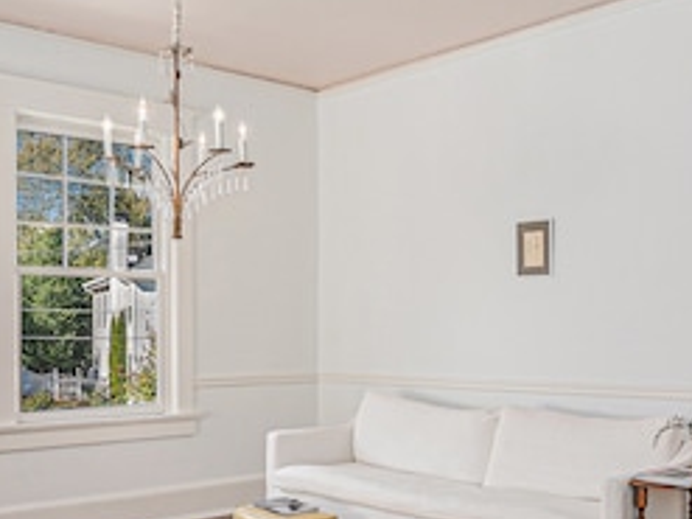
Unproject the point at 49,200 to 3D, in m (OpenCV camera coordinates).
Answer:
(-1.70, -0.33, 5.26)

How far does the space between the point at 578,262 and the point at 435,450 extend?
1.25 metres

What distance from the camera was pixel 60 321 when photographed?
208 inches

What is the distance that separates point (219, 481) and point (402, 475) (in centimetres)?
150

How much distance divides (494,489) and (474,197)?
1851 mm

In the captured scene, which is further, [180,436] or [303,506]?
[180,436]

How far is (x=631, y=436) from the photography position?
14.1 feet

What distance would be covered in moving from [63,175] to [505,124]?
2.55 meters

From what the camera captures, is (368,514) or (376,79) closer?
(368,514)

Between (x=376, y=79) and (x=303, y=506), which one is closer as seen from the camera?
(x=303, y=506)

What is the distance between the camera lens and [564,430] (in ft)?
14.8

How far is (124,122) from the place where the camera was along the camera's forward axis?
551cm

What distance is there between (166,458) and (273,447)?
862mm

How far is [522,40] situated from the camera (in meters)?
5.39

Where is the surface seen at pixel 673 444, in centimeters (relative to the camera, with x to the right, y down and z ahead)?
(143, 83, 417)

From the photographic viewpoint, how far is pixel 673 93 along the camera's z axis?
473 cm

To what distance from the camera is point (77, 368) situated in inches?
210

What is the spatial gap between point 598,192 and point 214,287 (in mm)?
2382

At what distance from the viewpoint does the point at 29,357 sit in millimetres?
5120

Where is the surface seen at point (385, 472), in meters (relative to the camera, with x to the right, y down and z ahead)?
(0.20, 1.14, 4.90)

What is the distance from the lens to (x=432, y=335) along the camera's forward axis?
18.9 ft
